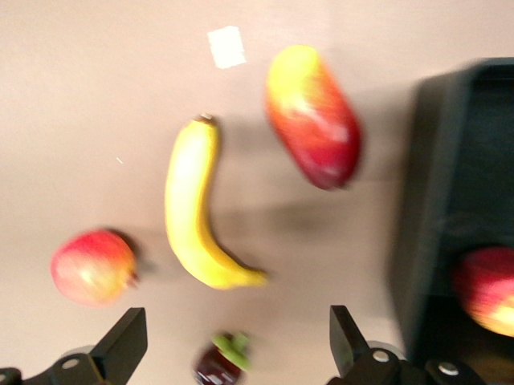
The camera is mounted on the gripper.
Seen from the reverse side of a transparent slide of this photo, which side of the pinkish-red round fruit seen at <92, 267> is the whole banana on: left or right? left
Poking the pinkish-red round fruit seen at <92, 267> so it drifts away from the whole banana: right or left side, as the camera sees it? right
